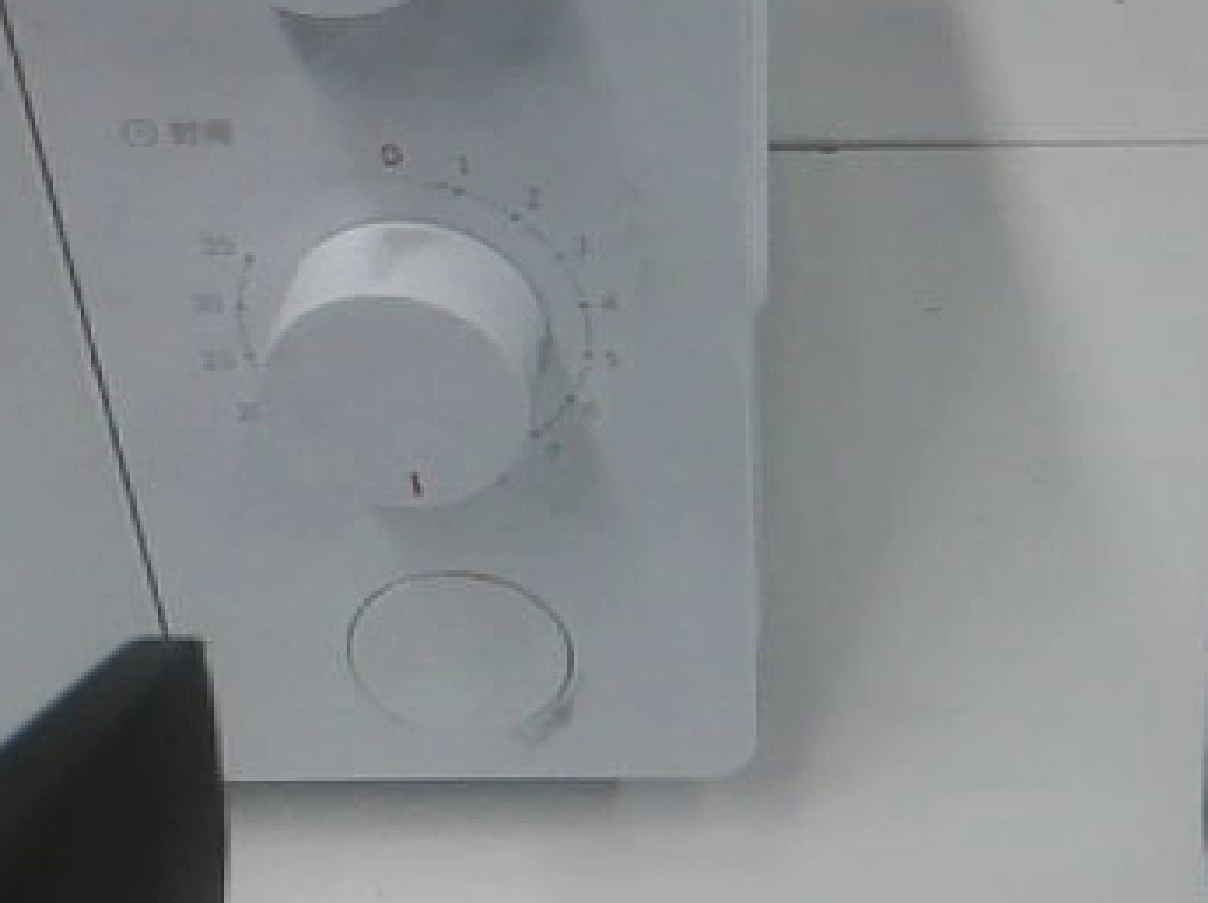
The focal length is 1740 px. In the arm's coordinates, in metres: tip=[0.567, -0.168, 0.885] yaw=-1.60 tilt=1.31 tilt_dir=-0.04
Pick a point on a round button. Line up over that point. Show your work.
Round button: at (453, 652)
Going straight down, the gripper lands: below the image
Offset right in the image ≈ -0.029 m
Offset up in the image ≈ 0.111 m
Image right, in the arm's axes = (cos(yaw), sin(yaw)) = (cos(-1.60), sin(-1.60)) = (-0.029, -1.000)
Image up, in the arm's axes = (-sin(yaw), cos(yaw)) = (1.000, -0.029)
Move = offset right × image right + offset up × image up = -0.029 × (-0.029, -1.000) + 0.111 × (1.000, -0.029) = (0.112, 0.026) m
Target = tip + move = (0.567, -0.168) + (0.112, 0.026) = (0.679, -0.142) m
Length of the move = √(0.112² + 0.026²) = 0.115 m
Lined up to begin with (within 0.02 m)? 0.115 ≥ 0.02, so no
